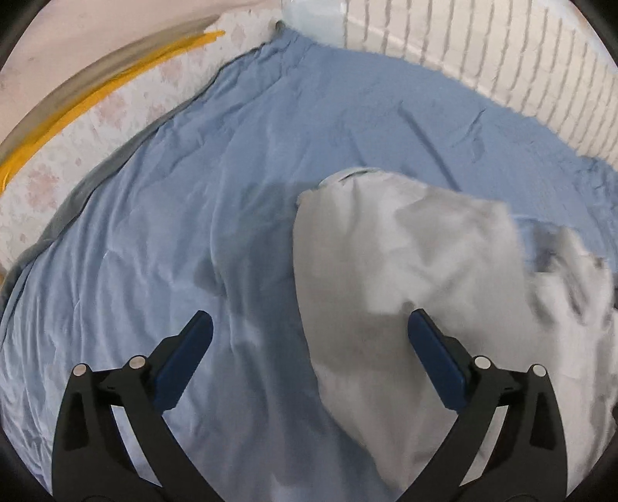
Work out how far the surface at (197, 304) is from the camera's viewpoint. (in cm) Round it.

23

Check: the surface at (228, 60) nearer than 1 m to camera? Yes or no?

Yes.

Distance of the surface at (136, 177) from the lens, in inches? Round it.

13

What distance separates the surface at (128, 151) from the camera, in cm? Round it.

35

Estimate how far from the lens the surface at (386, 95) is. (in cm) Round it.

49

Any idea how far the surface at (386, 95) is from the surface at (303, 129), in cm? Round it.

28

